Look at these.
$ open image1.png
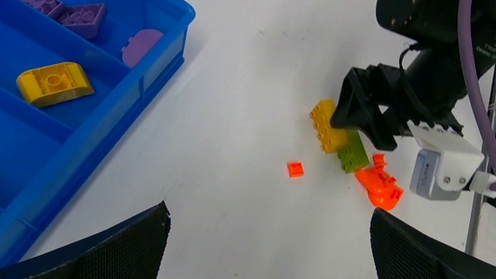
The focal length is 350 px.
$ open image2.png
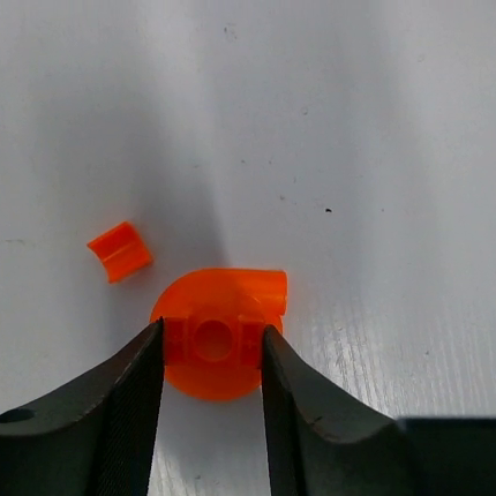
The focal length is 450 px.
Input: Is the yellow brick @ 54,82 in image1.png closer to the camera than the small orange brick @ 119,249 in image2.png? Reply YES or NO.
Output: NO
